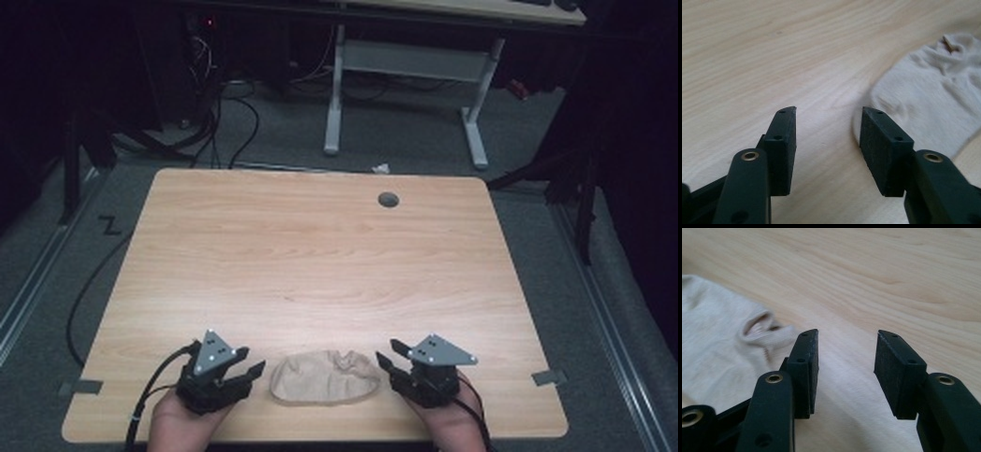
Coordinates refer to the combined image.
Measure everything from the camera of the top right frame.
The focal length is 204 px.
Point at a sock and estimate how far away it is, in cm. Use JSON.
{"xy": [943, 93], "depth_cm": 18.0}
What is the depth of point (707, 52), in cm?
19.4
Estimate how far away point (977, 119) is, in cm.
16.9
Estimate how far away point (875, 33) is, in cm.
23.0
